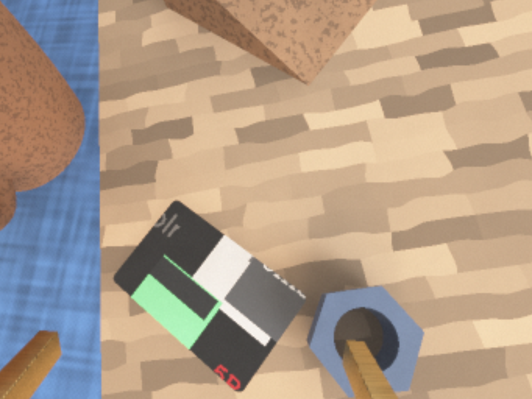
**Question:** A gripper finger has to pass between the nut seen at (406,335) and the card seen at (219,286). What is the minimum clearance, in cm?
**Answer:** 0.6

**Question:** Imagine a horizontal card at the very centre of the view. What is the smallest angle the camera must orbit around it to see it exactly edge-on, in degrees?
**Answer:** 73

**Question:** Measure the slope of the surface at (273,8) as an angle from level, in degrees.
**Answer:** 24

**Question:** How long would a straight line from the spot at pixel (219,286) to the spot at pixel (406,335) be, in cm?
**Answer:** 8.3

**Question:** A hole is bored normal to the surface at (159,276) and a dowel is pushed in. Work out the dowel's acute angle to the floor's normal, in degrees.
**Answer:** 0

